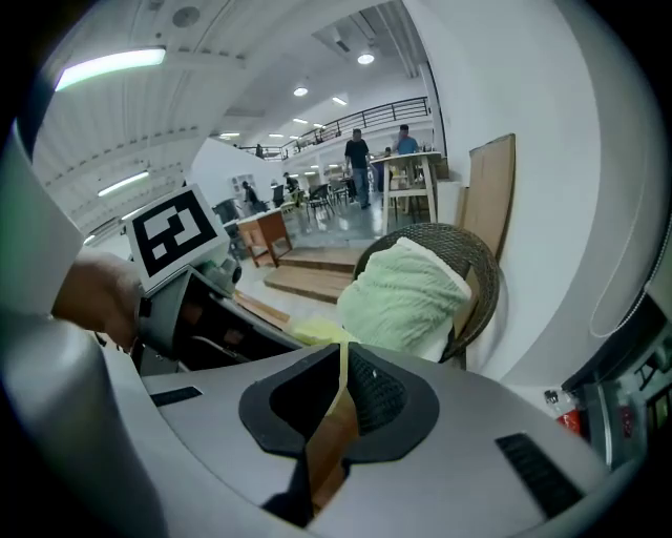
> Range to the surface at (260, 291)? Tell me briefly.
About 167.8 cm.
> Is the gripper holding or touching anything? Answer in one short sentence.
It's hard to tell, but the gripper seems to be at a piece of yellowish fabric.
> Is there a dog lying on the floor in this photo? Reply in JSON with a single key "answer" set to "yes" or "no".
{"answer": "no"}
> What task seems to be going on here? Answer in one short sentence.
Someone seems to be using a hand-held gripper to handle cloths or towels around a dark woven basket.
